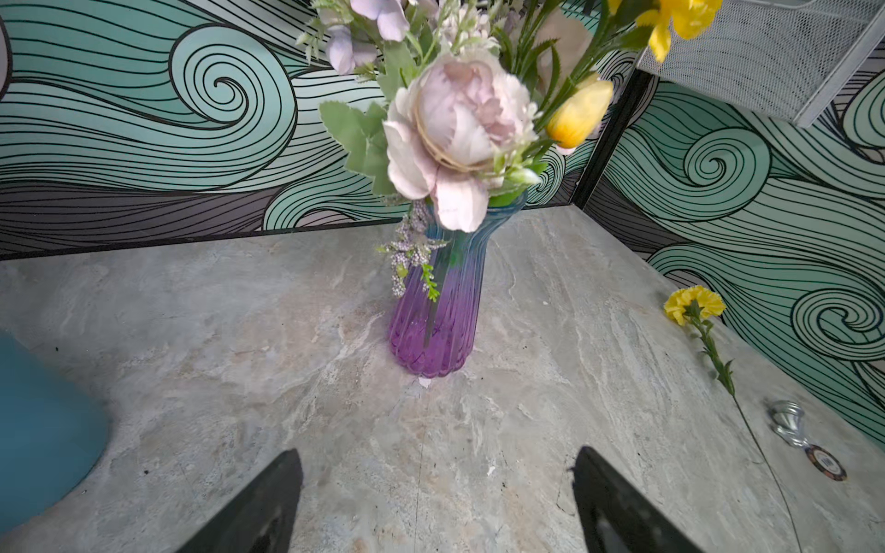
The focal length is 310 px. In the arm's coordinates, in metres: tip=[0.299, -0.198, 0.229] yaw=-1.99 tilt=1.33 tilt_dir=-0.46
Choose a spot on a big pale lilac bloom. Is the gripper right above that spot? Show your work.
Big pale lilac bloom: pixel (455, 128)
Going straight down, the gripper lands: below the picture
Offset right in the picture ≈ -0.003 m
Offset up in the picture ≈ 0.086 m
Picture right, in the arm's axes = (cos(yaw), sin(yaw)) = (cos(-1.99), sin(-1.99)) = (-0.407, -0.913)
Picture up, in the arm's axes = (-sin(yaw), cos(yaw)) = (0.913, -0.407)
Move = offset right * picture right + offset up * picture up = -0.003 * (-0.407, -0.913) + 0.086 * (0.913, -0.407) = (0.080, -0.032) m
New position = tip + move = (0.299, -0.198) + (0.080, -0.032) = (0.379, -0.230) m
Length of the move = sqrt(0.080^2 + (-0.032)^2) = 0.086 m
Lined up (within 0.02 m)? 0.086 >= 0.02, so no
